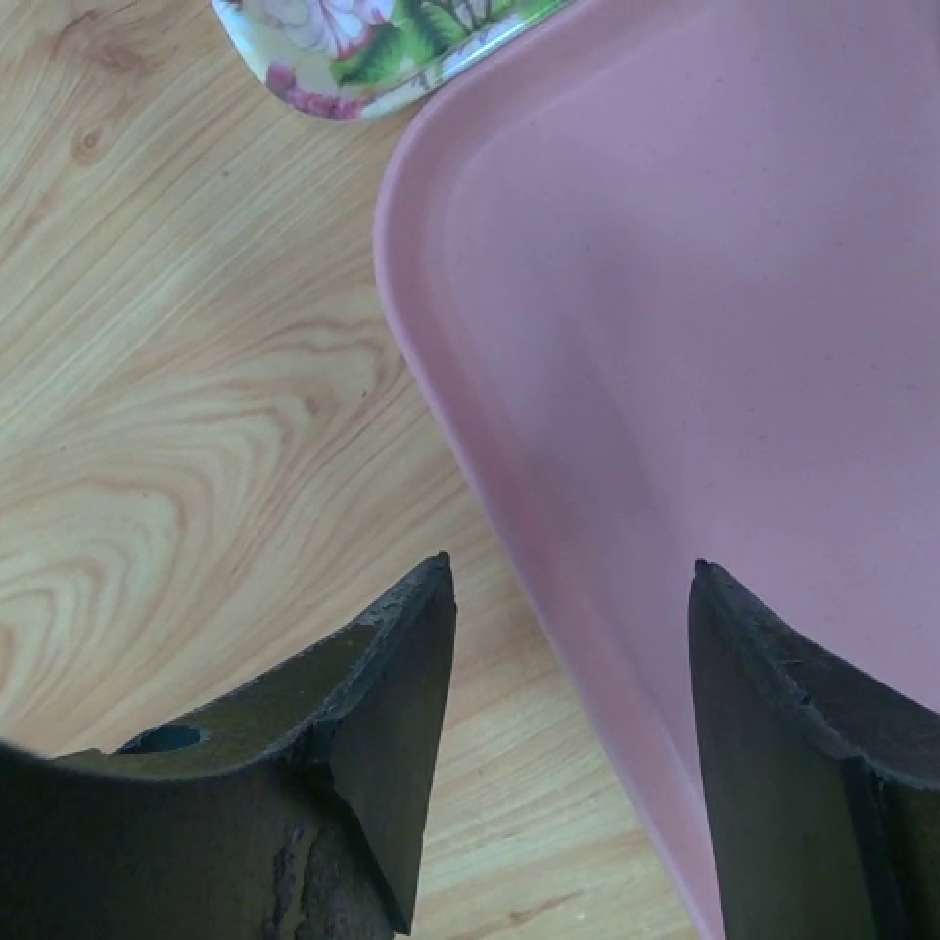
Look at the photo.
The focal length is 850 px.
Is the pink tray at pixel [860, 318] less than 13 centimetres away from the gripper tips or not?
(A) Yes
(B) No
(A) Yes
